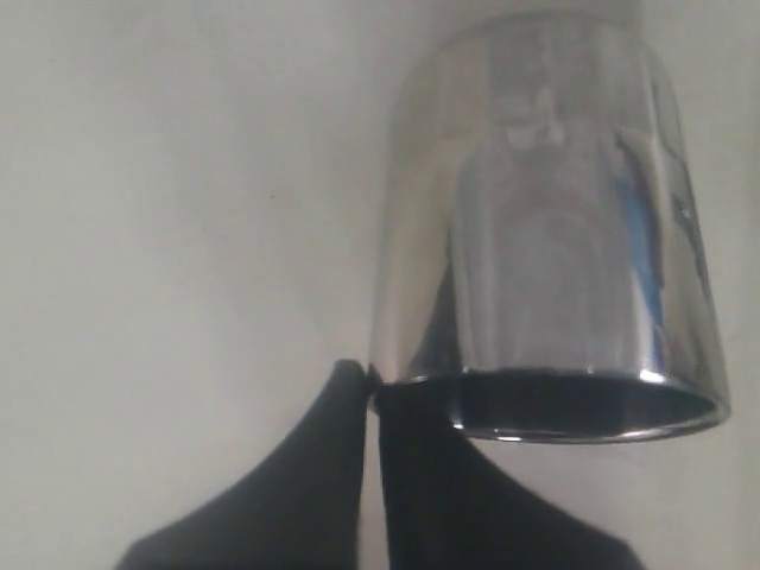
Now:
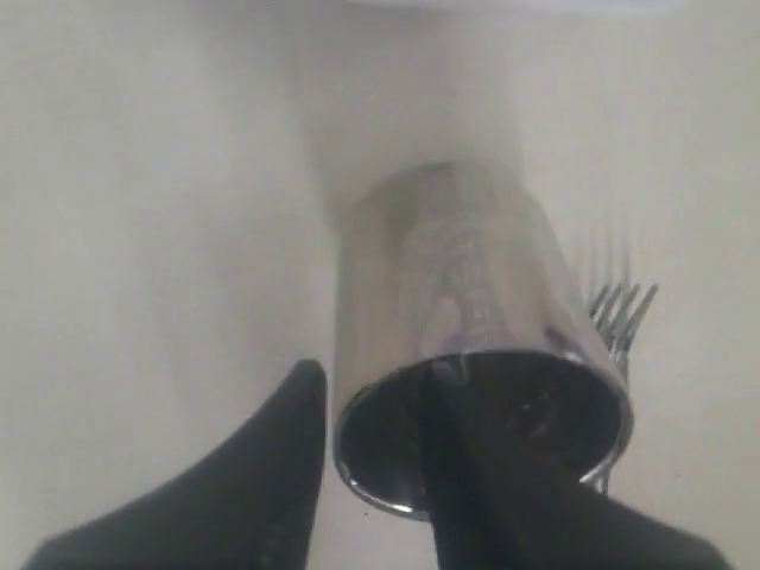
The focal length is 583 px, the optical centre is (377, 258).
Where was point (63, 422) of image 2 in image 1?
[248, 249]
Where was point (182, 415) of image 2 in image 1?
[367, 244]
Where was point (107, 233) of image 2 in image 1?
[278, 26]
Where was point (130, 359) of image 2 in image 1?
[310, 181]
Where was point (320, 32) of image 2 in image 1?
out of view
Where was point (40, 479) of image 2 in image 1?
[231, 307]
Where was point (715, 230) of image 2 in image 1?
out of view
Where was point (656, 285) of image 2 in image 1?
out of view
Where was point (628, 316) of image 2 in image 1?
out of view
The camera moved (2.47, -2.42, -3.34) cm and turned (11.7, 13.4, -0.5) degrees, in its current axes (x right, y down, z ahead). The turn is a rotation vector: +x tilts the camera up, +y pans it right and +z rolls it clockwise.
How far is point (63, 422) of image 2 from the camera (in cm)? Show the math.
Same point in image 1: (248, 249)
Lens distortion: small
Corrected for the turn = (248, 249) rotated by (-11.7, -13.4, 0.5) degrees = (89, 373)
Parallax in y = 373 - 422 = -49 px
Pixels from centre = 373 - 258 = 115 px
Depth = (focal length × move down - pixels from centre × move ahead) / parallax = (583 × (-2.42) - 115 × (-3.34)) / (-49) = (-1410.86 - (-384.1)) / (-49) = -1026.76 / (-49) = 21.0 cm
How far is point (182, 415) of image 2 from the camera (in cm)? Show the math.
Same point in image 1: (367, 244)
Lens distortion: small
Corrected for the turn = (367, 244) rotated by (-11.7, -13.4, 0.5) degrees = (225, 366)
Parallax in y = 366 - 415 = -49 px
Pixels from centre = 366 - 258 = 108 px
Depth = (focal length × move down - pixels from centre × move ahead) / parallax = (583 × (-2.42) - 108 × (-3.34)) / (-49) = (-1410.86 - (-360.72)) / (-49) = -1050.14 / (-49) = 21.4 cm
